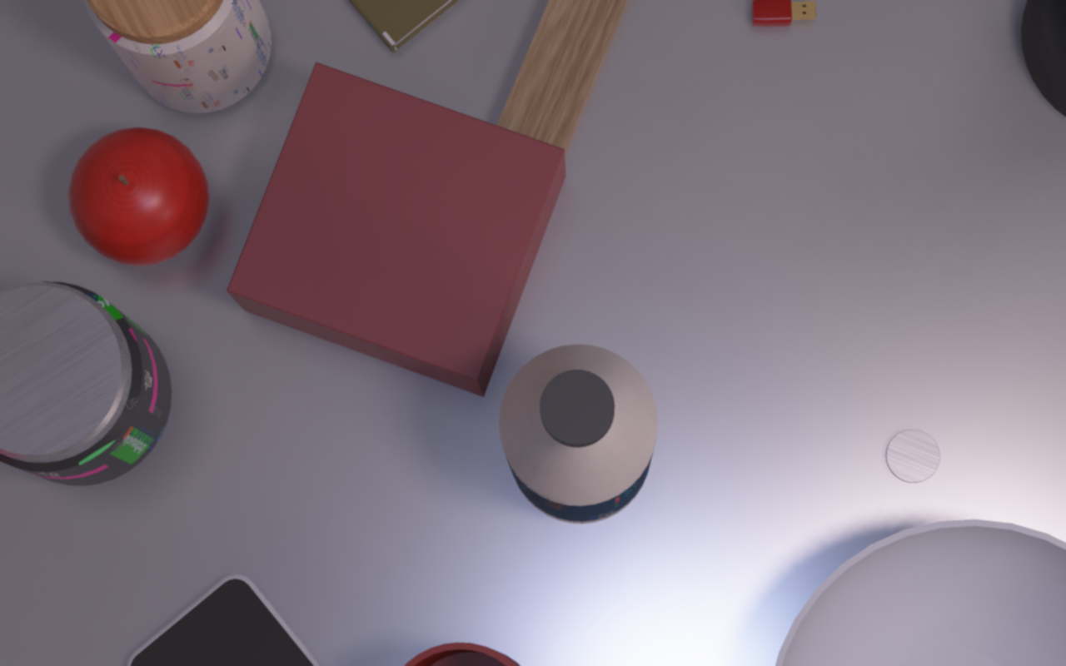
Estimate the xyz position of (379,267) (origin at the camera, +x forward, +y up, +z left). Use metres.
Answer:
(1.047, 0.030, 0.070)

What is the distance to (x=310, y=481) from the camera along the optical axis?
1.091 meters

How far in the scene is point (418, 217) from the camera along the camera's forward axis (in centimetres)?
105.1

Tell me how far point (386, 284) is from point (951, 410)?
27.6cm

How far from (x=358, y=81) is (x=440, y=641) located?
0.265 metres

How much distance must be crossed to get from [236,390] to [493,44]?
0.210 meters

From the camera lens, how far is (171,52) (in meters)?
1.011

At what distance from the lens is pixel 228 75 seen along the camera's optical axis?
1.073 meters

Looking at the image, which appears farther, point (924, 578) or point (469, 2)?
point (469, 2)

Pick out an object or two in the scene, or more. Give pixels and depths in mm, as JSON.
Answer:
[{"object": "jar", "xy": [77, 385], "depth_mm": 1002}, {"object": "box", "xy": [399, 229], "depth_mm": 1050}]

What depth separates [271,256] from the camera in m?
1.050

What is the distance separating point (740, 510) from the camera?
1083mm

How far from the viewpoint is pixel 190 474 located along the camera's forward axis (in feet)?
3.586

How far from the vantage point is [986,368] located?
1.090m

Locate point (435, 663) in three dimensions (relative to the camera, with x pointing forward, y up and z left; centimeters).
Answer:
(107.2, -15.5, 4.6)

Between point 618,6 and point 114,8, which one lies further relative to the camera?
point 618,6

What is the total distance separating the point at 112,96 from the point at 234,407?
16.7cm
